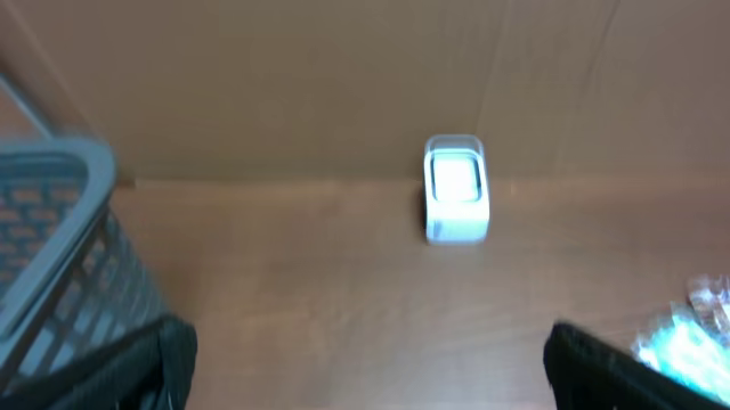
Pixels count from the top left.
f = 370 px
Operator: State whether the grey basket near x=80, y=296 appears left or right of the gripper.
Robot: The answer is left.
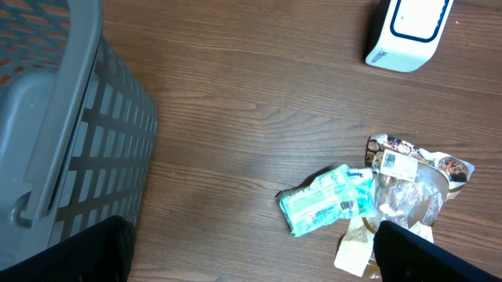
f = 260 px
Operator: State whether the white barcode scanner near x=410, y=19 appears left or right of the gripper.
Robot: The answer is right.
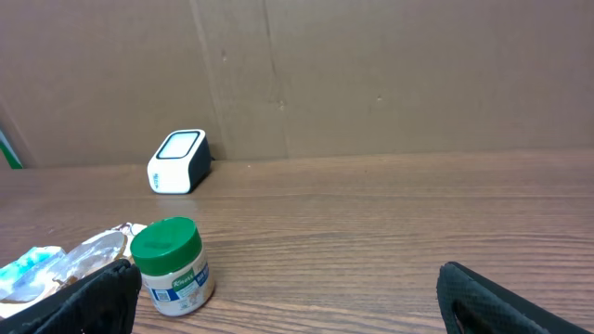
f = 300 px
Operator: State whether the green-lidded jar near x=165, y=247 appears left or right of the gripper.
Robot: The answer is left.
